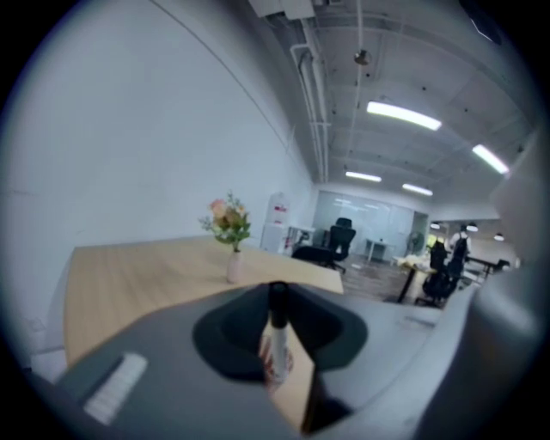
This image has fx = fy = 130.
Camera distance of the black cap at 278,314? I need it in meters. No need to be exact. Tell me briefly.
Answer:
Seen from the camera, the black cap at 278,314 lies at a depth of 0.10 meters.
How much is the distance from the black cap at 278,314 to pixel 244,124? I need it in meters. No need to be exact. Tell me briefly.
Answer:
The distance separating the black cap at 278,314 and pixel 244,124 is roughly 1.43 meters.
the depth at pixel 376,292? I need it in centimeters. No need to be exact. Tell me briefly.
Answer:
Along the camera's viewing axis, pixel 376,292 is 187 centimeters out.
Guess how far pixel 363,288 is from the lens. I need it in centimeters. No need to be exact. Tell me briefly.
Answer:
Seen from the camera, pixel 363,288 lies at a depth of 202 centimeters.
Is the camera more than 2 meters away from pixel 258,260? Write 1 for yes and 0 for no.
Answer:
0
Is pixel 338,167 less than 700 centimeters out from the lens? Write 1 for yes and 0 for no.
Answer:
1
